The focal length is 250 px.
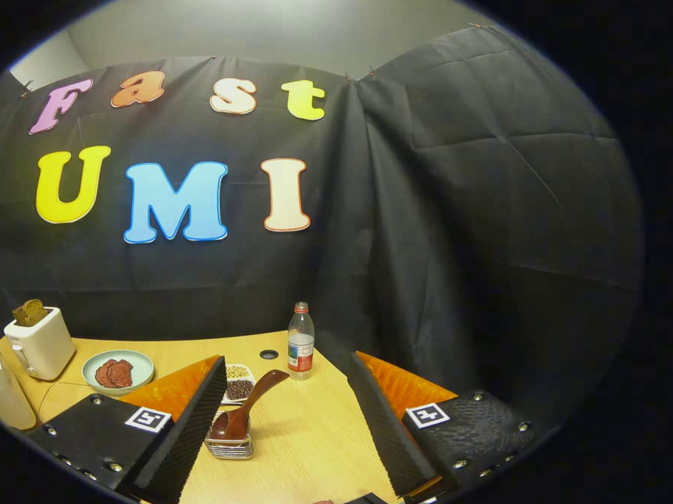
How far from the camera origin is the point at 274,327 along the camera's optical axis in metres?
0.819

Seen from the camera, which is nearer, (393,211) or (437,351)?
(437,351)

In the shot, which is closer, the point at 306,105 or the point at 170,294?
the point at 170,294

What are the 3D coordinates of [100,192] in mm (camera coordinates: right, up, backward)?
(-730, 231, -471)

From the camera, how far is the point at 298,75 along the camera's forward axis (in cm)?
89.1

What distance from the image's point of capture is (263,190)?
2.604 ft

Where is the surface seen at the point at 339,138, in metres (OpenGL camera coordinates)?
(0.038, 0.554, -0.953)

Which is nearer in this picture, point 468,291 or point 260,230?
point 468,291

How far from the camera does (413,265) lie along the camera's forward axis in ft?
2.439

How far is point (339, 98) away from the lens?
0.991m

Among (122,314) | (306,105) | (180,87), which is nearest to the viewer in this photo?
(122,314)

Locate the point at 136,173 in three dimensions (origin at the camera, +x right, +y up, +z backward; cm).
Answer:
(-62.4, 30.1, -54.3)

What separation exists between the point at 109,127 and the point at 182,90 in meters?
0.340

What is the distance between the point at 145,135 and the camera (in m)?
0.544

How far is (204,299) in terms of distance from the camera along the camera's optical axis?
2.244 ft

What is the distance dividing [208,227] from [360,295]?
58.1cm

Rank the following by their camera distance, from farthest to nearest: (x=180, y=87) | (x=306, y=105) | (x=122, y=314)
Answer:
1. (x=306, y=105)
2. (x=180, y=87)
3. (x=122, y=314)

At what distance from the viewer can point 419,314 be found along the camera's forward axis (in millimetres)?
700

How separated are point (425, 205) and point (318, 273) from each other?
1.579ft

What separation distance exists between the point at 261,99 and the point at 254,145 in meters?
0.277

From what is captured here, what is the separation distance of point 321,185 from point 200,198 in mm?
457

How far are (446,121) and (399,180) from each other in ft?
1.079

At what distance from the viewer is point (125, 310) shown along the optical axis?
20.95 inches
